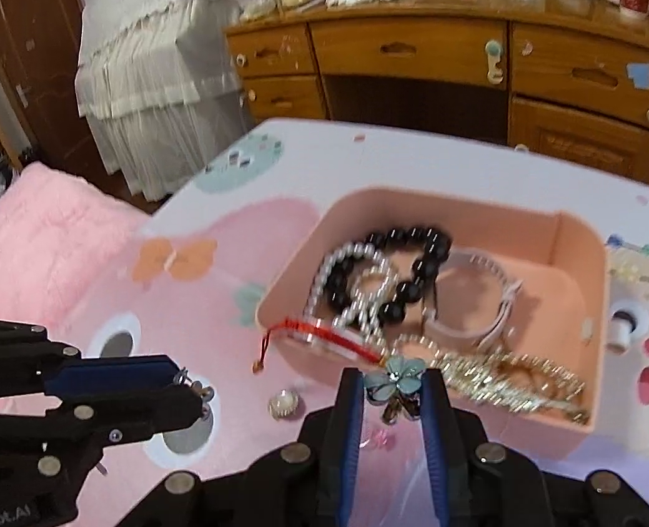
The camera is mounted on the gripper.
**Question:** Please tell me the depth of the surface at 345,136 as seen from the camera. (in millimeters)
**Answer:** Maybe 412 millimeters.

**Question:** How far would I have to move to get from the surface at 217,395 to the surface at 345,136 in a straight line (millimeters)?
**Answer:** ~303 millimeters

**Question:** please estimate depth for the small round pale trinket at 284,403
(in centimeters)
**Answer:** It's about 21.0 centimeters away.

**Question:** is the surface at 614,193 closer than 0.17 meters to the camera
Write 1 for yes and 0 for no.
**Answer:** 0

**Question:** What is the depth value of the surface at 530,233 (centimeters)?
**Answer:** I'd estimate 21.4 centimeters.

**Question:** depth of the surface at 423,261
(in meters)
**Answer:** The surface at 423,261 sits about 0.207 meters away.

